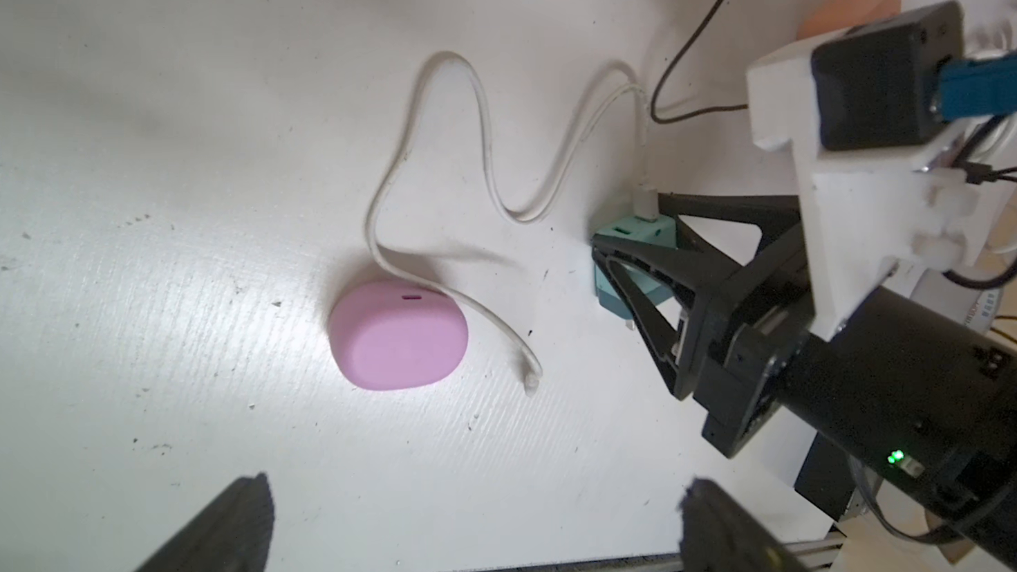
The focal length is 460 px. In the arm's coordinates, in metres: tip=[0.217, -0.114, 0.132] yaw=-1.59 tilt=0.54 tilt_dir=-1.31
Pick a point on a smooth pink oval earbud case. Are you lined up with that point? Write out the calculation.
Smooth pink oval earbud case: at (397, 326)
Spot straight below the gripper: (331, 283)
Gap right in the picture ≈ 0.019 m
Gap up in the picture ≈ -0.013 m
Picture right, in the arm's axes = (cos(yaw), sin(yaw)) = (cos(-1.59), sin(-1.59)) = (-0.019, -1.000)
Picture up, in the arm's axes = (-sin(yaw), cos(yaw)) = (1.000, -0.019)
Move = gap right · picture right + gap up · picture up = 0.019 · (-0.019, -1.000) + (-0.013) · (1.000, -0.019) = (-0.013, -0.019) m
Goal = tip + move = (0.217, -0.114) + (-0.013, -0.019) = (0.204, -0.133) m
Distance to move = √((-0.013)² + (-0.019)²) = 0.023 m
Lined up (within 0.02 m)? 0.023 ≥ 0.02, so no
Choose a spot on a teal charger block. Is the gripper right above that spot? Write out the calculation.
Teal charger block: at (637, 226)
Spot straight below the gripper: (331, 283)
Gap right in the picture ≈ 0.161 m
Gap up in the picture ≈ 0.004 m
Picture right, in the arm's axes = (cos(yaw), sin(yaw)) = (cos(-1.59), sin(-1.59)) = (-0.019, -1.000)
Picture up, in the arm's axes = (-sin(yaw), cos(yaw)) = (1.000, -0.019)
Move = gap right · picture right + gap up · picture up = 0.161 · (-0.019, -1.000) + 0.004 · (1.000, -0.019) = (0.001, -0.161) m
Goal = tip + move = (0.217, -0.114) + (0.001, -0.161) = (0.218, -0.275) m
Distance to move = √(0.001² + (-0.161)²) = 0.161 m
Lined up (within 0.02 m)? 0.161 ≥ 0.02, so no
